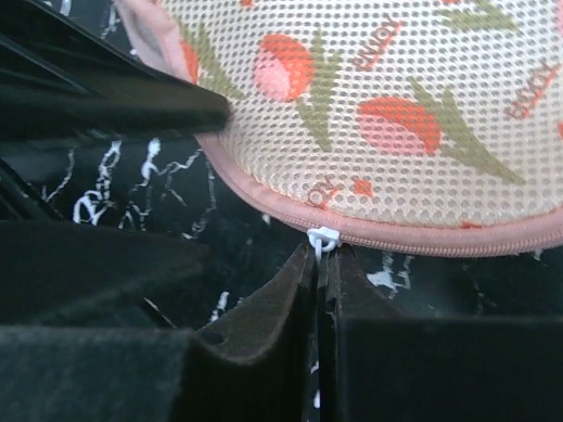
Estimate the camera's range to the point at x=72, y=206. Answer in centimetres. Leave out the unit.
36.2
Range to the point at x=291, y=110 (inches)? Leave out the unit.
6.1
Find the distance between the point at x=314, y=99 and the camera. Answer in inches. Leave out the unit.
6.0
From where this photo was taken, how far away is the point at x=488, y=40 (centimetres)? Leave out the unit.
14.1
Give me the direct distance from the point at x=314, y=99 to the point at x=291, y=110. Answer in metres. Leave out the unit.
0.008
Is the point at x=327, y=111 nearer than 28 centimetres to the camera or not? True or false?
True.
